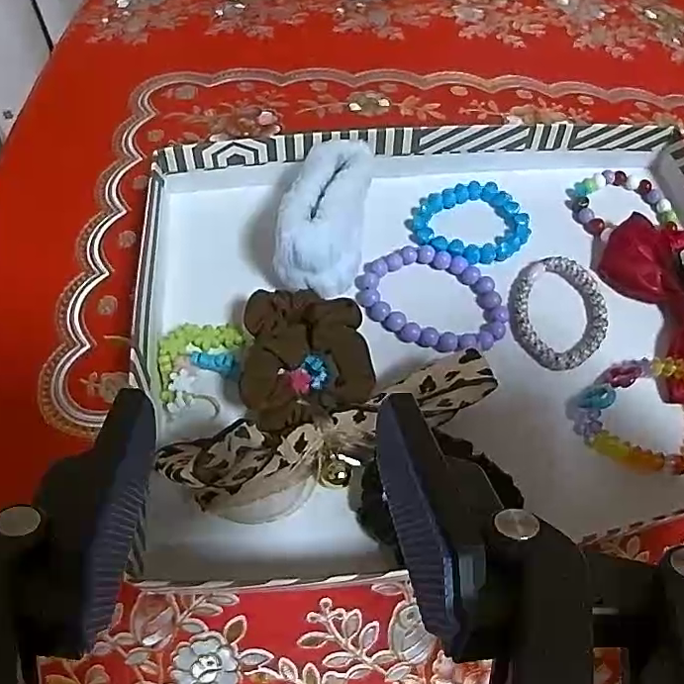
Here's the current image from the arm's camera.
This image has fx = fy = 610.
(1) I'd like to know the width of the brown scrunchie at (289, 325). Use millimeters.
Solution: ~54mm.
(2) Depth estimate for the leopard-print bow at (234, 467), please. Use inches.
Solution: ~8.5in.
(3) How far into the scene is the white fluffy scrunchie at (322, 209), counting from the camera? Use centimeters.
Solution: ~27.7cm.
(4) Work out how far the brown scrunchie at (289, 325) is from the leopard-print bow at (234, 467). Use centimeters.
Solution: ~7.3cm.
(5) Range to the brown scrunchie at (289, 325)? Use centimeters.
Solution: ~26.6cm.
